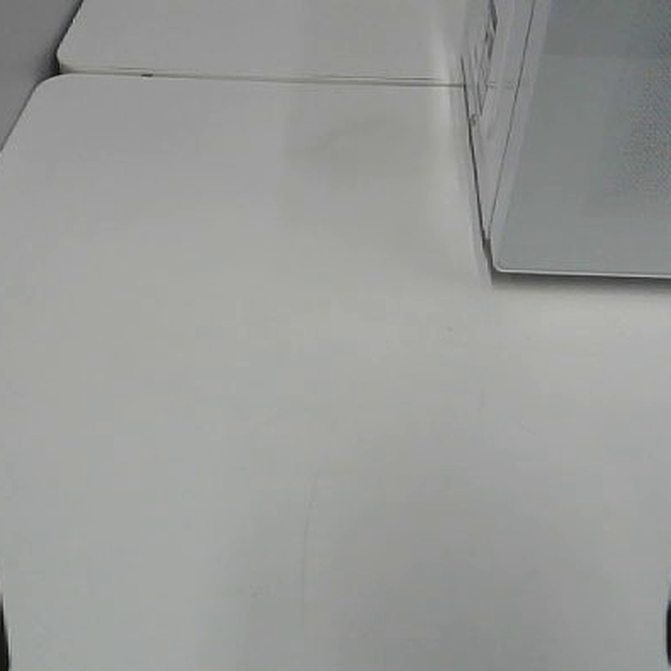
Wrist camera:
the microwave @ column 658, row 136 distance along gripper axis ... 0.354 m
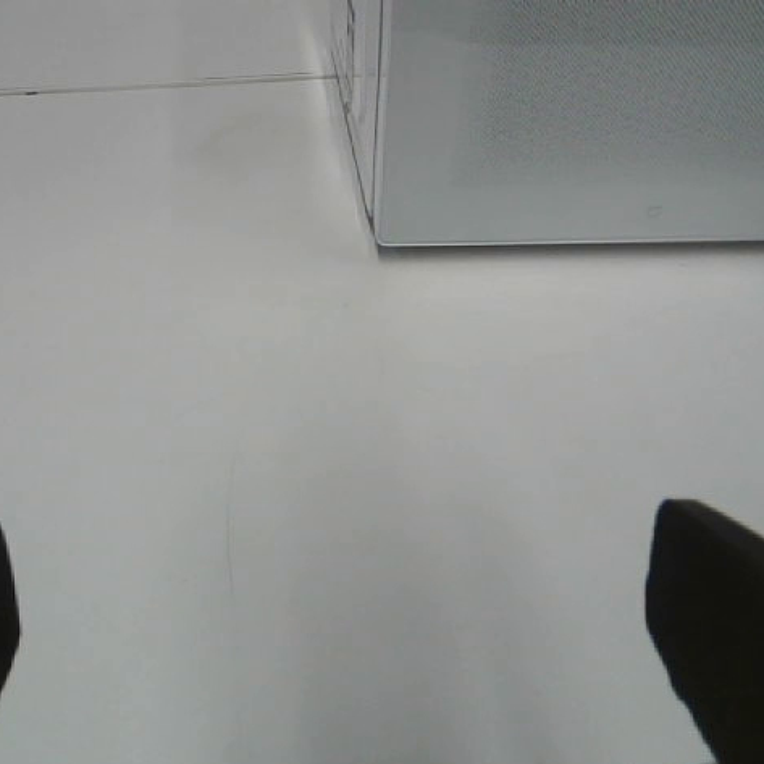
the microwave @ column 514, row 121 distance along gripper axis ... 0.384 m
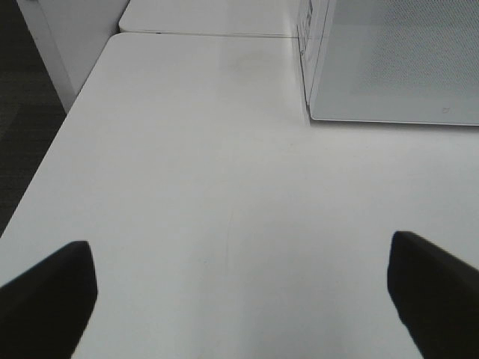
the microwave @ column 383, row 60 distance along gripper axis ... 0.354 m
